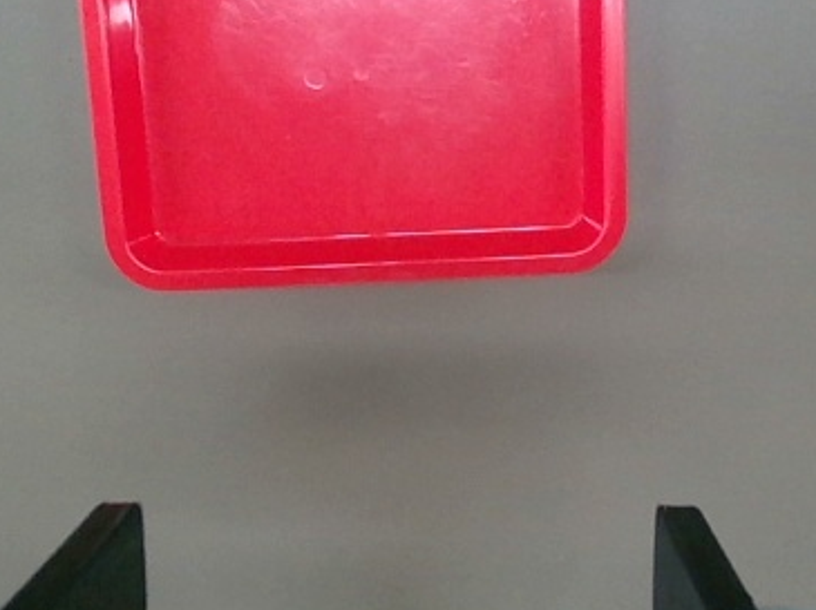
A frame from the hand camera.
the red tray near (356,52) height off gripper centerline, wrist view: 12cm up
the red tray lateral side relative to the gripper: left
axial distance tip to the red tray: 41cm
